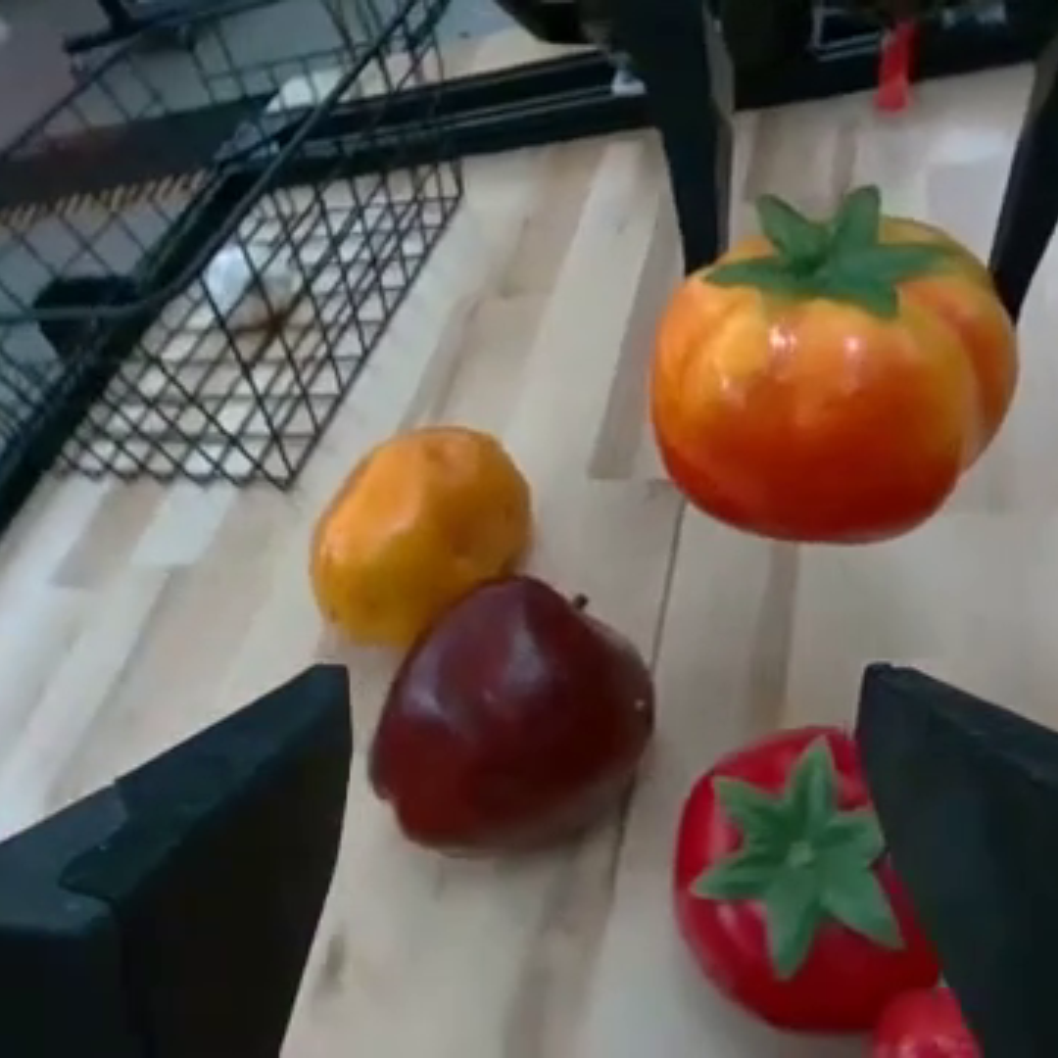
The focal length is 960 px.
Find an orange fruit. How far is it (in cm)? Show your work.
Position in the image: (421, 530)
Opposite edges: (317, 607), (510, 458)
Size in the image = sqrt((510 - 317)^2 + (607 - 458)^2) = 244 px
True size ≈ 8.8 cm
Distance = focal length * true size / size in the image = 960 * 8.8 / 244 = 34.6 cm
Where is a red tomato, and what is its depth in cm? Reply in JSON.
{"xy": [803, 880], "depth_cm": 20.5}
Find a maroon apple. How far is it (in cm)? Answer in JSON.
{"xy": [515, 709], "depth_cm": 25.3}
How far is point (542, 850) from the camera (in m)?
0.29
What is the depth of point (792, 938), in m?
0.20
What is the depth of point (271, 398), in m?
0.50
